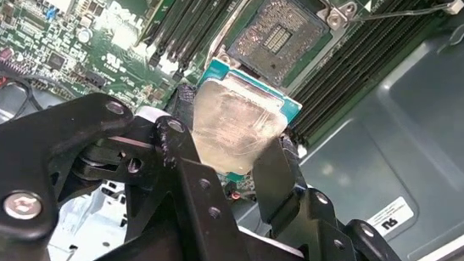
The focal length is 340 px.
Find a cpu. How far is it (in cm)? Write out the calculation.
Location: (239, 117)
Edge pixels: (194, 99), (267, 143)
Apparent span = sqrt((267 - 194)**2 + (143 - 99)**2) = 85 px
Real span ~ 3.9 cm
Distance from the camera = focal length * real span / apparent span = 340 * 3.9 / 85 = 15.6 cm
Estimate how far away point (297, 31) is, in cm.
24.6
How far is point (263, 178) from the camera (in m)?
0.15
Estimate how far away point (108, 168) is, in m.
0.10
